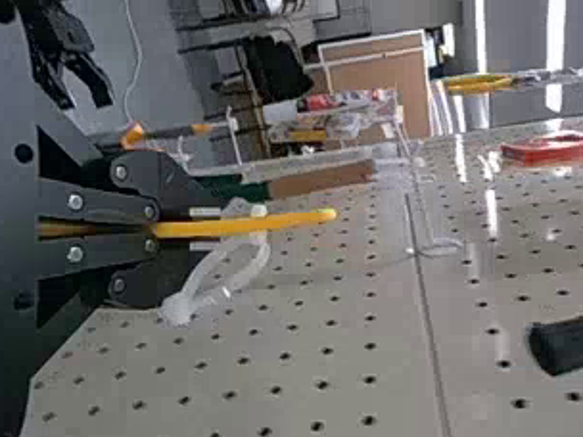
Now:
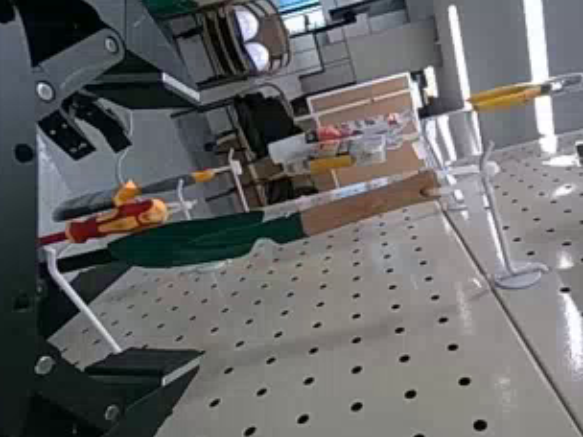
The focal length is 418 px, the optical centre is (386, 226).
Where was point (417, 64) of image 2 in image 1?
[437, 18]
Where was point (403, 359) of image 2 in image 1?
[333, 299]
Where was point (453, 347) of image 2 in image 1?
[371, 295]
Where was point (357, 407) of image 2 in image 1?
[292, 327]
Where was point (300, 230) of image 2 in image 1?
[267, 195]
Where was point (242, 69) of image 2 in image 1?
[254, 10]
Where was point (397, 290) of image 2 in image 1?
[346, 248]
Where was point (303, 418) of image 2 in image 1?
[254, 331]
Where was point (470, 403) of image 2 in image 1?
[369, 332]
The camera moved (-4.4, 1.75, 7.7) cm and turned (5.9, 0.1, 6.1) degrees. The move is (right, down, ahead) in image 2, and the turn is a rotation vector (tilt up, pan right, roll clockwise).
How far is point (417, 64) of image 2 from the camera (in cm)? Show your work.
Match in image 1: (437, 18)
Lens distortion: small
With the camera's turn undone = (437, 18) rotated by (-5.9, -0.1, -6.1) degrees = (415, 65)
Shift in x = 415 - 417 = -2 px, too small to triangulate
Estimated depth ≈ 551.2 cm
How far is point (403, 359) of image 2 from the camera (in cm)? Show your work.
Match in image 1: (333, 299)
Lens distortion: small
With the camera's turn undone = (333, 299) rotated by (-5.9, -0.1, -6.1) degrees = (342, 350)
Shift in x = 342 - 403 = -61 px
Pixels from centre = 342 - 386 = -44 px
Depth = (focal length * move right - pixels from centre * move ahead) / shift = (418 * (-4.4) - (-44) * 7.7) / (-61) = (-1839.2 - (-338.8)) / (-61) = -1500.4 / (-61) = 24.6 cm
